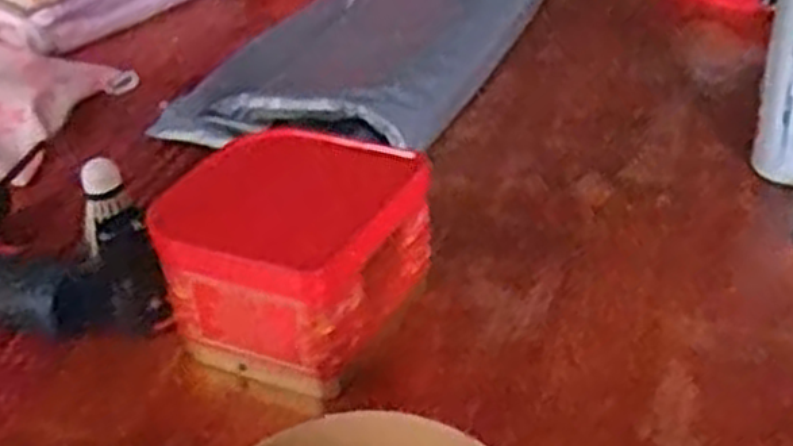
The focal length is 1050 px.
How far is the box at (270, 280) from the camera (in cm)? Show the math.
Edges: (146, 225), (430, 225)
Physical size ≈ 18.0 cm
Size in pixels = 430 - 146 = 284 px
Distance from the camera = focal length · physical size / size in pixels = 1050 · 18.0 / 284 = 66.5 cm
